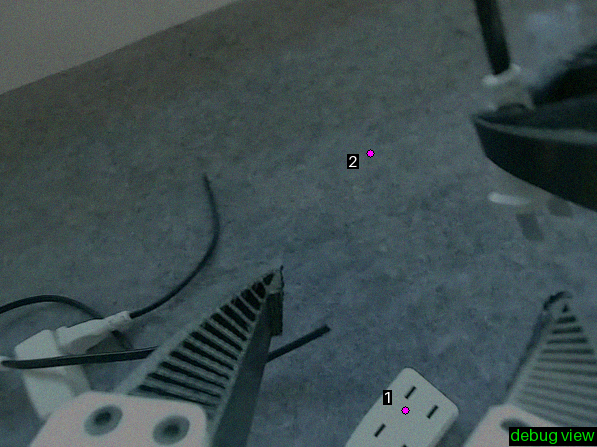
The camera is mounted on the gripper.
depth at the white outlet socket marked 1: 19.3 centimetres
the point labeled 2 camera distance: 29.2 centimetres
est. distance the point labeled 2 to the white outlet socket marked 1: 16.7 centimetres
